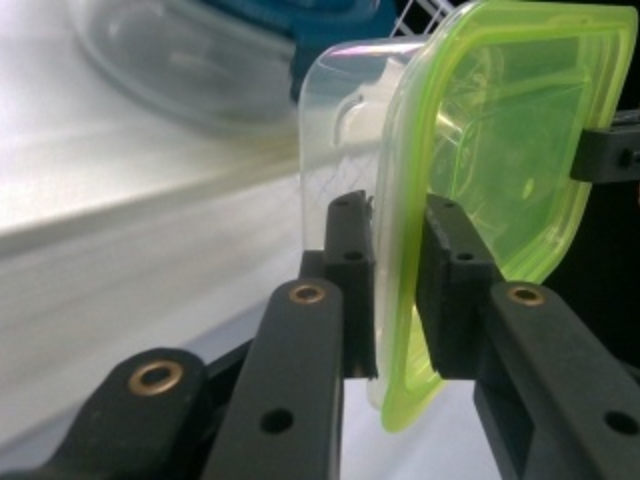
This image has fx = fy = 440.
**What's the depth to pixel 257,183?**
468 millimeters

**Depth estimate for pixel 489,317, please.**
74 millimeters

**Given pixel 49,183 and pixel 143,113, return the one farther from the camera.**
pixel 143,113

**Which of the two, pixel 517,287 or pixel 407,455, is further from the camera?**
pixel 407,455

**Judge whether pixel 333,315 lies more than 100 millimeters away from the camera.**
no

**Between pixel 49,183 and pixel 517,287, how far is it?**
389 millimeters

